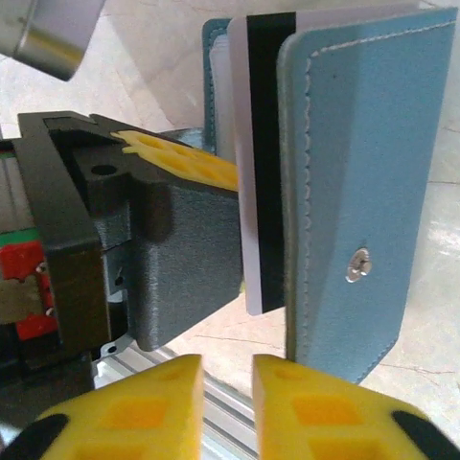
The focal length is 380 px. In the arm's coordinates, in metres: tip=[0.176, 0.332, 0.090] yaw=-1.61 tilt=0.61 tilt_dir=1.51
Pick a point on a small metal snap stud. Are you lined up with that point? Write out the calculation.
Small metal snap stud: pixel (357, 264)
Going straight down, the gripper lands at: (290, 303)
Error right in the picture ≈ 0.018 m
Error up in the picture ≈ 0.022 m
Picture right, in the arm's axes = (cos(yaw), sin(yaw)) = (cos(-1.61), sin(-1.61)) = (-0.039, -0.999)
Picture up, in the arm's axes = (-sin(yaw), cos(yaw)) = (0.999, -0.039)
Move = error right * picture right + error up * picture up = 0.018 * (-0.039, -0.999) + 0.022 * (0.999, -0.039) = (0.021, -0.019) m
Goal = tip + move = (0.176, 0.332) + (0.021, -0.019) = (0.197, 0.313) m
Distance to move = sqrt(0.021^2 + (-0.019)^2) = 0.028 m
Lined up (within 0.02 m)? 0.028 >= 0.02, so no
